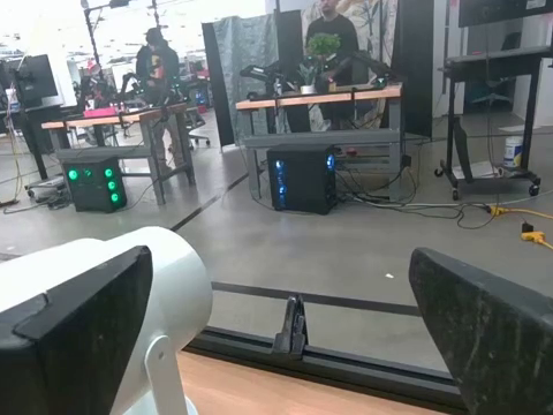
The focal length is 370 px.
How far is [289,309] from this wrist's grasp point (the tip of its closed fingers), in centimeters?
25.9

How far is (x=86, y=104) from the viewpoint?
11.320ft

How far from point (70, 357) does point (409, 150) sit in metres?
4.420

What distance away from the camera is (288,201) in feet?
10.088

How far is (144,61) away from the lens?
11.117ft

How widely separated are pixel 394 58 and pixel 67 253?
11.940ft

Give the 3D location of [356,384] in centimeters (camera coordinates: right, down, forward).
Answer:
(6.3, 14.1, 30.2)

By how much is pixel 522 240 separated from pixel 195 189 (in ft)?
9.049

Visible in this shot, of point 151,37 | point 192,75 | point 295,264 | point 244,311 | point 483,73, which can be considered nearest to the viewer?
point 244,311

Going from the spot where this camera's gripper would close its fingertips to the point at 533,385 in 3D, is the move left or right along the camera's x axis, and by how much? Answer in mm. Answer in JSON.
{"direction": "right", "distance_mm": 45}

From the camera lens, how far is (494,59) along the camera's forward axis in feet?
8.405

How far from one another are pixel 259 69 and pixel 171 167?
1.375 metres

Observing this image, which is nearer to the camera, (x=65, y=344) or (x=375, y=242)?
(x=65, y=344)

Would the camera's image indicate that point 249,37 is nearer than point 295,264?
No

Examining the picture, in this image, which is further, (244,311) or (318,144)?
(318,144)

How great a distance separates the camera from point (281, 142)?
3.108 m

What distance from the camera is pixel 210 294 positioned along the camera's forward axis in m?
0.263

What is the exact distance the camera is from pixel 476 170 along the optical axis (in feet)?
9.967

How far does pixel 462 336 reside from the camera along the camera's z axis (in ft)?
0.297

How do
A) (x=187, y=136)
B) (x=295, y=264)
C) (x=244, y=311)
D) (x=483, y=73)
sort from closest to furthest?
(x=244, y=311) < (x=295, y=264) < (x=483, y=73) < (x=187, y=136)

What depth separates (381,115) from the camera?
313.6 centimetres

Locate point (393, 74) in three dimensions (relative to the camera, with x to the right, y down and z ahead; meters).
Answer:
(0.902, -1.034, 2.974)

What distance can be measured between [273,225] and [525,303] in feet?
8.967

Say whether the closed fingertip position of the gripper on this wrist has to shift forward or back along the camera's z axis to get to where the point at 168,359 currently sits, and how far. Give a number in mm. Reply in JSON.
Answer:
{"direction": "forward", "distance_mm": 97}

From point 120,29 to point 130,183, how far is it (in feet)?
5.266

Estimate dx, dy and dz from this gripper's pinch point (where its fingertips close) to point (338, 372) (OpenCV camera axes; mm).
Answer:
(46, 115, 196)

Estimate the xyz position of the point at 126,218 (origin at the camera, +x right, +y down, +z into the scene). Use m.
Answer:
(-1.334, 0.096, 3.239)
